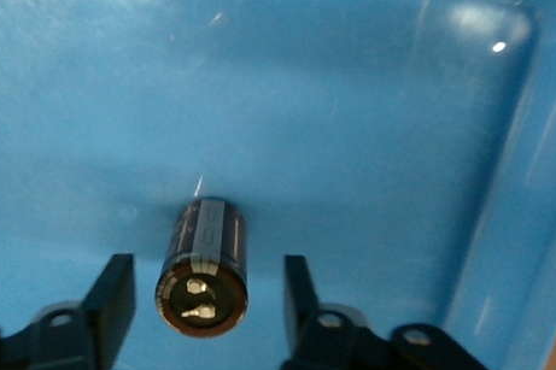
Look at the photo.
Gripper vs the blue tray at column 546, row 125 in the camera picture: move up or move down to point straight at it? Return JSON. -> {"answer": "up"}
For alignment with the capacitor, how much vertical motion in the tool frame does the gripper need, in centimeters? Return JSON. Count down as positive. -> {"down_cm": -1.8}
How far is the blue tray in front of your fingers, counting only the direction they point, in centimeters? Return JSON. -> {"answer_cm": 0.8}
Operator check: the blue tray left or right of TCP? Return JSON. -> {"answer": "right"}
